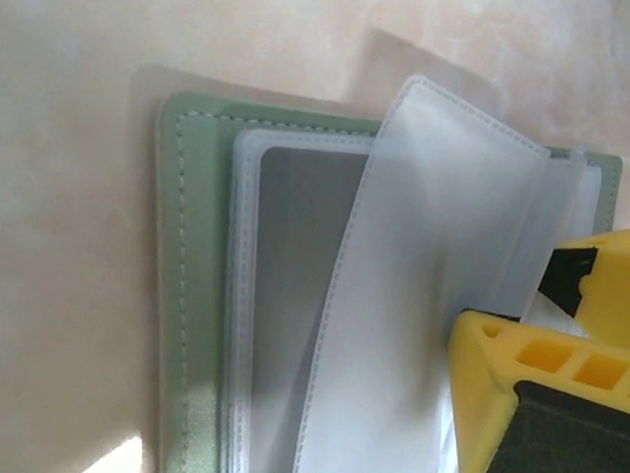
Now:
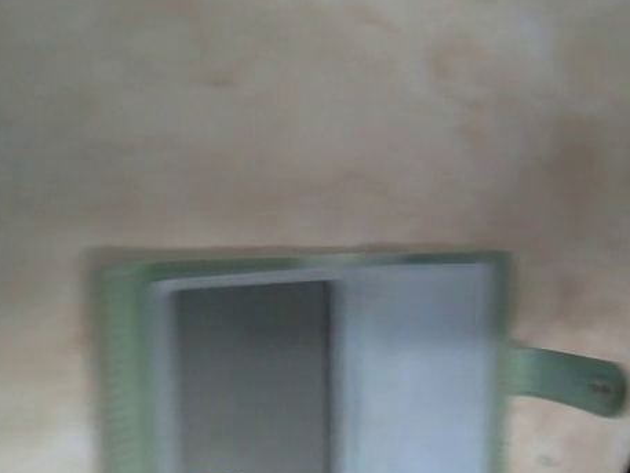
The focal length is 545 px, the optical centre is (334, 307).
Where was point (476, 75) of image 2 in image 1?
out of view
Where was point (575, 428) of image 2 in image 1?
out of view
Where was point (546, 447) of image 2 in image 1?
hidden
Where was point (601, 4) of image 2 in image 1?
out of view
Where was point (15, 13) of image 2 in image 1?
out of view
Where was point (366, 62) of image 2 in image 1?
out of view
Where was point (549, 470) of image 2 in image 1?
hidden
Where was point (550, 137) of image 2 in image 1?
out of view
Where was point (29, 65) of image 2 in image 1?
out of view
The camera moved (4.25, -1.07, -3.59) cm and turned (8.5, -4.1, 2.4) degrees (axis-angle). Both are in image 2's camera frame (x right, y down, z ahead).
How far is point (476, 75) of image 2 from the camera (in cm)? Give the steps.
Match in image 1: out of view, so can't triangulate
Depth ≈ 20.3 cm
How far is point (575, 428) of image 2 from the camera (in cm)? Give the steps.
Match in image 1: out of view, so can't triangulate
Depth ≈ 27.1 cm
